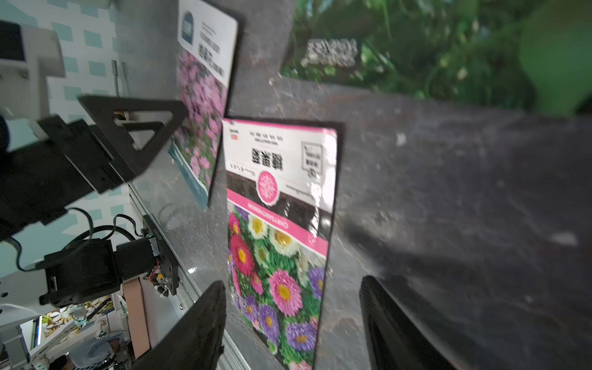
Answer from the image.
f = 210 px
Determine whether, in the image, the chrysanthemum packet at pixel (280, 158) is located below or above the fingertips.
In the image, the chrysanthemum packet at pixel (280, 158) is above the fingertips.
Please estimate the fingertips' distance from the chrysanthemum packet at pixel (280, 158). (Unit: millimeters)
The gap is 76 millimeters.
